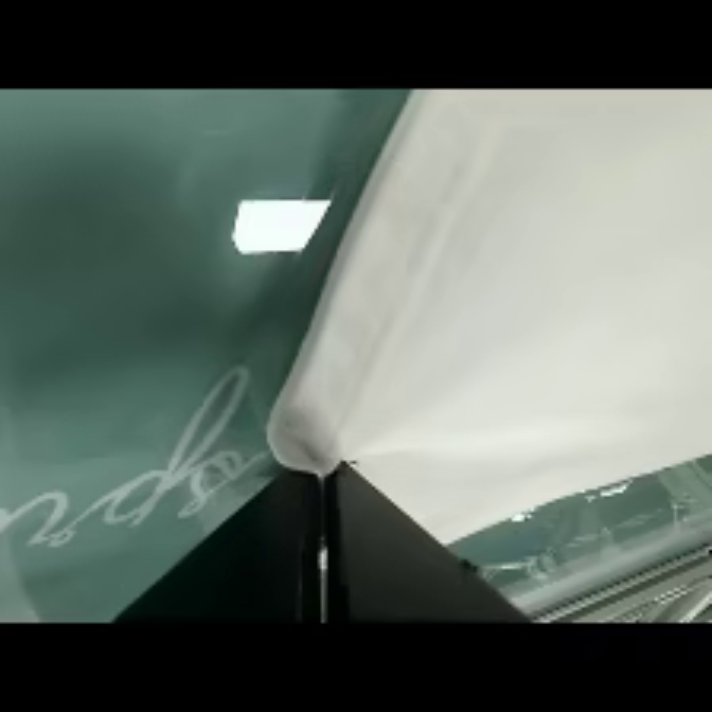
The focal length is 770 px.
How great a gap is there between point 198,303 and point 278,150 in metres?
0.031

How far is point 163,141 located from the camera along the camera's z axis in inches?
4.37

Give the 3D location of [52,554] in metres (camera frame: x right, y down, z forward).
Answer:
(-0.061, 0.041, 0.168)

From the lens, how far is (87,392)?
0.455ft

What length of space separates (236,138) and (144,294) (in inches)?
1.22

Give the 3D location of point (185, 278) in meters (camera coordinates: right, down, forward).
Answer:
(-0.025, -0.015, 0.130)

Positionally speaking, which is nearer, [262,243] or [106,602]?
[262,243]

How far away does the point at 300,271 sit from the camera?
0.140 metres

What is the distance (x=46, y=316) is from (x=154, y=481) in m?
0.053

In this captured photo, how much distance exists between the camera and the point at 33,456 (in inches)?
5.69

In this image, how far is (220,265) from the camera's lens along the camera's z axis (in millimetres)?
131

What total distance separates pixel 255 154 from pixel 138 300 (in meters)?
0.032

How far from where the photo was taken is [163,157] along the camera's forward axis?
0.370ft

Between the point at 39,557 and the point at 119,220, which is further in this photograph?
the point at 39,557

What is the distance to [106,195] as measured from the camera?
113 mm

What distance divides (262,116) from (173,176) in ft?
0.053

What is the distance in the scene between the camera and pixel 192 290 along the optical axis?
0.133 m

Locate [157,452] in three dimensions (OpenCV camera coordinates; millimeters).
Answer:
(-36, 18, 158)

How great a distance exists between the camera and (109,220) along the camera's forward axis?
116mm

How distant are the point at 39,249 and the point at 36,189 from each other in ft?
0.034
